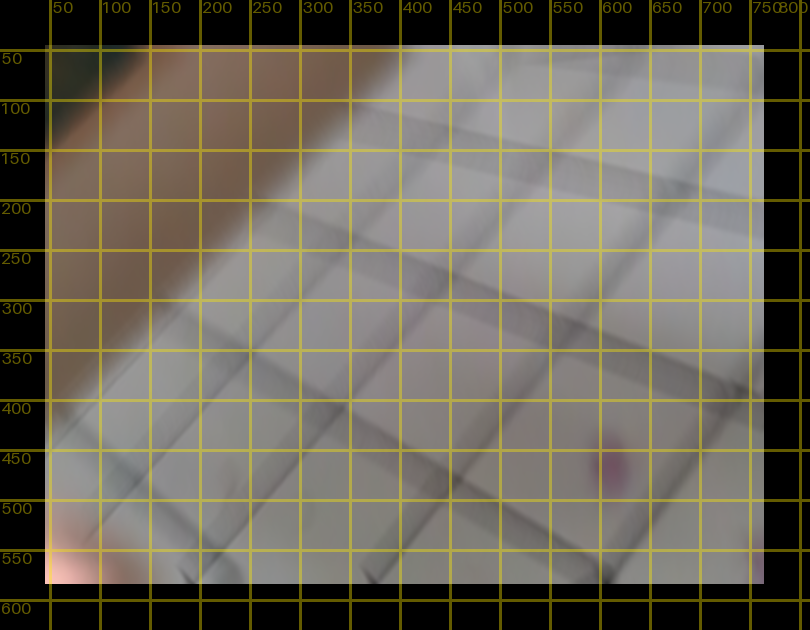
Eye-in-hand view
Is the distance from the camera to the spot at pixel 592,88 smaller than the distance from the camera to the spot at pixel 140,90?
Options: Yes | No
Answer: Yes
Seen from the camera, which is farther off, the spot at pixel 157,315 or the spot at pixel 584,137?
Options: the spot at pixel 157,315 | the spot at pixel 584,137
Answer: the spot at pixel 157,315
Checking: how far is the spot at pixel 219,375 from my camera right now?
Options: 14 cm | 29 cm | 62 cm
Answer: 62 cm
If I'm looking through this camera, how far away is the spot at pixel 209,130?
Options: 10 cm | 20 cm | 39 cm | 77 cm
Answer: 77 cm
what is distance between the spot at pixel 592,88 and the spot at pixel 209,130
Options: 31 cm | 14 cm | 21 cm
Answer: 31 cm
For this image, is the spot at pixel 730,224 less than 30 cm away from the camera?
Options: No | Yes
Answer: No
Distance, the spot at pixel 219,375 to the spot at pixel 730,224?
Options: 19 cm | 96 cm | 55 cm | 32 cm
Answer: 32 cm
